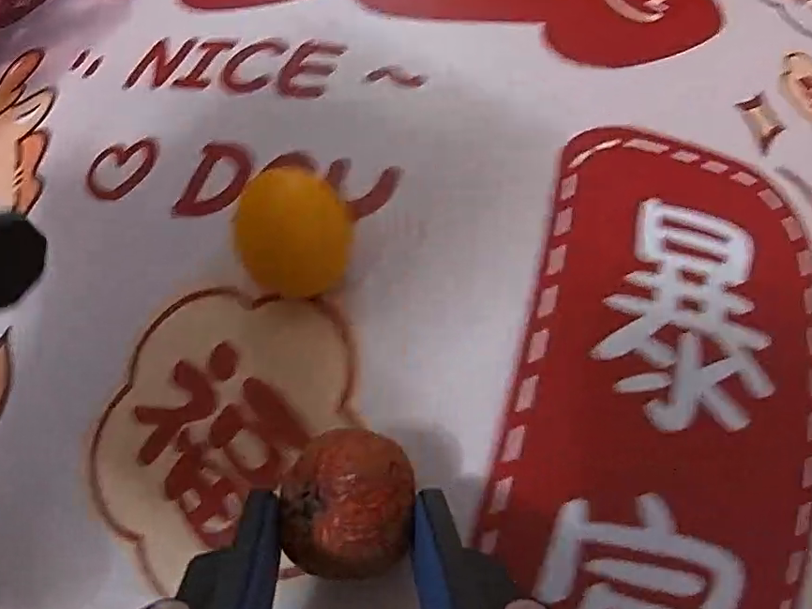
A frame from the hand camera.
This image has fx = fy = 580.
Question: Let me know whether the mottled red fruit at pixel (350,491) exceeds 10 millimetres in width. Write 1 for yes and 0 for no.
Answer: 1

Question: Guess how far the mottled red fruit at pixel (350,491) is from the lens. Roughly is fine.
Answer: Relative to the camera, the mottled red fruit at pixel (350,491) sits at a depth of 11 centimetres.

